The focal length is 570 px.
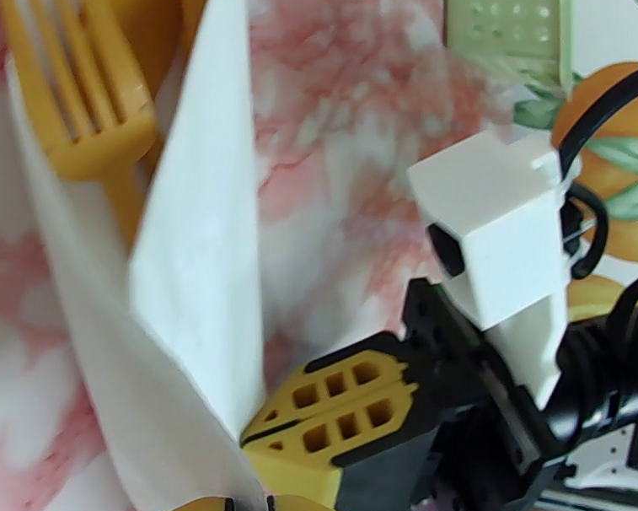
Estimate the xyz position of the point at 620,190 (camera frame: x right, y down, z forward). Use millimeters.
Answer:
(414, -82, 686)

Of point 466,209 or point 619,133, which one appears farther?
point 619,133

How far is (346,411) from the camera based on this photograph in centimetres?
19.2

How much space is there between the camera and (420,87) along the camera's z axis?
332 millimetres

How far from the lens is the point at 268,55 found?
18.5 cm

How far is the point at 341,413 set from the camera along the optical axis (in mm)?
192

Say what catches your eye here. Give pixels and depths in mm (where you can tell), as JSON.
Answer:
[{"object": "fork", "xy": [77, 72], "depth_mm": 100}, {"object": "napkin", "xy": [195, 275]}]

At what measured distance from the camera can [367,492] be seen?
0.19m

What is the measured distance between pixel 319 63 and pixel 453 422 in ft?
0.47

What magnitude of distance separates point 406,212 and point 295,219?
0.440 ft

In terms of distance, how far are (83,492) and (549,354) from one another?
153 millimetres

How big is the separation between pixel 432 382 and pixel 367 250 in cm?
11.1

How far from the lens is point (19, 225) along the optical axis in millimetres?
112

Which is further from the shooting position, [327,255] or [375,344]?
[327,255]

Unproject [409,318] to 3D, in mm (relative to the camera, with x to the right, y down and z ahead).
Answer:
(38, 26, 235)

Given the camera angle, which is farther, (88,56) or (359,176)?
(359,176)

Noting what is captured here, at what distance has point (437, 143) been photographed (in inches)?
14.87

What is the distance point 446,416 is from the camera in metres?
0.18
